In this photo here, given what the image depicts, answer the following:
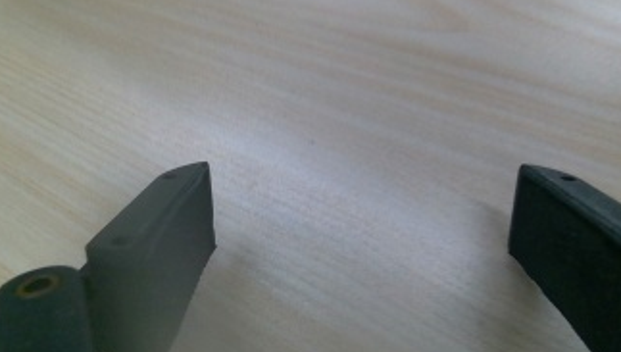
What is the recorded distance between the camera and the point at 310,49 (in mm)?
139

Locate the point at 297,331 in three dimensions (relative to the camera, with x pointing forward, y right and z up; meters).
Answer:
(0.103, -0.003, -0.038)

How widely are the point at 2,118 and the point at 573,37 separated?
18.8 cm

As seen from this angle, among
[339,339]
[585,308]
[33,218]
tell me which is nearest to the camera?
[585,308]

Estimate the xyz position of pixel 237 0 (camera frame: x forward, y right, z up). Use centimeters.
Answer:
(15.1, -2.6, 6.4)

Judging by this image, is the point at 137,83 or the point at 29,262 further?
the point at 137,83

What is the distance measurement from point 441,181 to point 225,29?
9.0 centimetres

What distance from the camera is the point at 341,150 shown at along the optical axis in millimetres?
122

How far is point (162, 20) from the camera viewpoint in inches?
5.92

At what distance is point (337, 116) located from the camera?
5.00 inches

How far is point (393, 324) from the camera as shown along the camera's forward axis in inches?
4.00

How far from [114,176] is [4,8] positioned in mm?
94

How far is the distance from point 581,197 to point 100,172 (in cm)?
12.4

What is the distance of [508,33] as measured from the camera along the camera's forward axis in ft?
0.44

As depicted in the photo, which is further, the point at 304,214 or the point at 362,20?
the point at 362,20

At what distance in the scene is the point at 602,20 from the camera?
0.13 metres

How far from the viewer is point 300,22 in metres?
0.14

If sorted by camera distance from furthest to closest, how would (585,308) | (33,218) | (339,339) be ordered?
(33,218)
(339,339)
(585,308)

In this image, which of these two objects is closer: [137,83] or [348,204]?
[348,204]

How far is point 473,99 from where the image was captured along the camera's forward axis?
0.409ft

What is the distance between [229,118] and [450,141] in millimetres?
67

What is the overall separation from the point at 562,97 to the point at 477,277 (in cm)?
6.2

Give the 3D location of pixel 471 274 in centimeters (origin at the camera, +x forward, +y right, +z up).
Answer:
(10.4, 4.1, -2.5)
